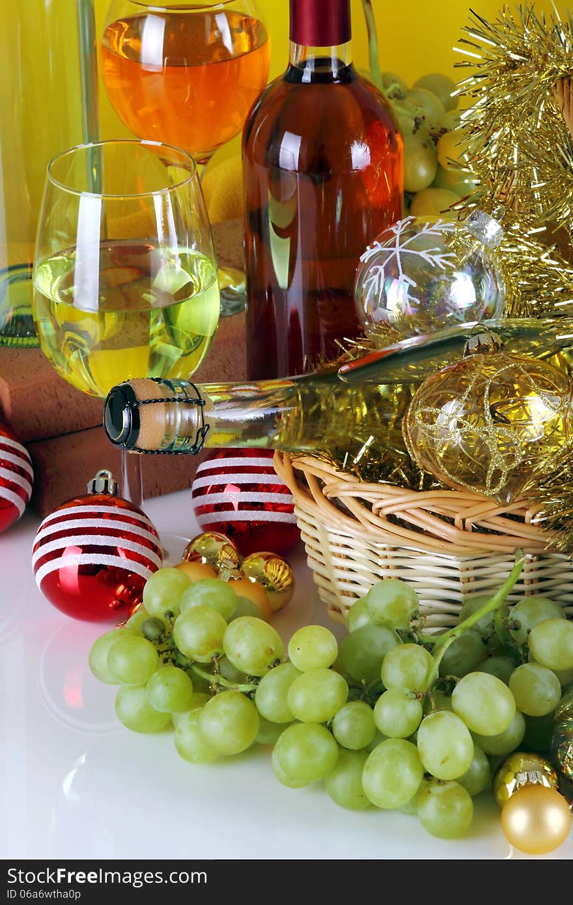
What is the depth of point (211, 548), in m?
1.092
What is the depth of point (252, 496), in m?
1.123
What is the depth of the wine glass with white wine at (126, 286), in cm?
108.1
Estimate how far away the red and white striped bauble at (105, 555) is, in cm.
107.5
